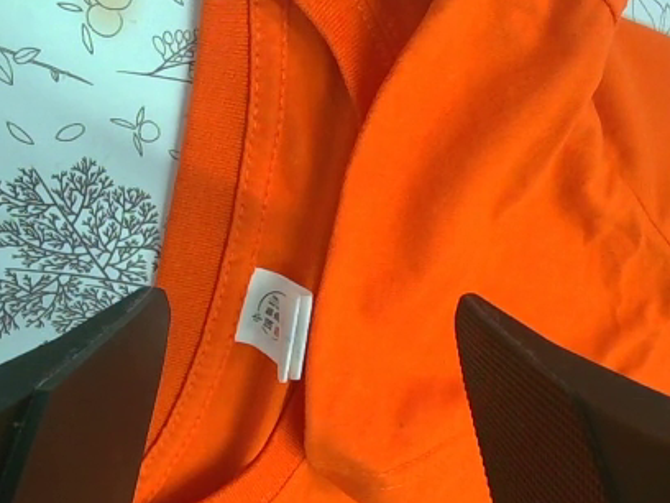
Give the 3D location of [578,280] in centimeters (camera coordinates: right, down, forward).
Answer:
(9.4, 1.1, 25.2)

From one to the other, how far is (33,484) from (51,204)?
0.335 feet

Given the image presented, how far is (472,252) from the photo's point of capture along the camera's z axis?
0.713 ft

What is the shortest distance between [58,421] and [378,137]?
4.64 inches

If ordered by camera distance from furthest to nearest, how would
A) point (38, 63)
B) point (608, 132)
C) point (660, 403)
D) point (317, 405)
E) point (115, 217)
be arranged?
point (608, 132), point (317, 405), point (115, 217), point (38, 63), point (660, 403)

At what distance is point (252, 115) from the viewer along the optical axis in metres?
0.176

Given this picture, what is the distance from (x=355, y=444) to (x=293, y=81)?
120 millimetres

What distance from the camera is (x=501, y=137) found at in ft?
0.618

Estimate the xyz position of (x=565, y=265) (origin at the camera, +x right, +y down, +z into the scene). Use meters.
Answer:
(0.087, 0.005, 0.247)

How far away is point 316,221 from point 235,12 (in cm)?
6.4

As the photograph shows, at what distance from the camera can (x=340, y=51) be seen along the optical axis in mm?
172

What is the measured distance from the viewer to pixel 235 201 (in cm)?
18.3

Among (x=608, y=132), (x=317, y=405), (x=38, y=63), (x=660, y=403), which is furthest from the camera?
(x=608, y=132)

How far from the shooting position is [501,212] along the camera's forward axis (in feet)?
0.710

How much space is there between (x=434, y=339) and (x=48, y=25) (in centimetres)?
15.5

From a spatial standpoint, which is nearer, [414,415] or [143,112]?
[143,112]

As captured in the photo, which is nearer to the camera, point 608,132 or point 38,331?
point 38,331

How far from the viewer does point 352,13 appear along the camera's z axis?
0.560 ft

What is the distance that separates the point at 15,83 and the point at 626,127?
0.645ft

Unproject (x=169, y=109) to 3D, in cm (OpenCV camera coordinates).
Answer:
(-4.5, -3.8, 17.1)

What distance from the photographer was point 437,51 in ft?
0.553

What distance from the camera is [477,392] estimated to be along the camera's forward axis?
13.0 centimetres

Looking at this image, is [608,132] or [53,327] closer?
[53,327]
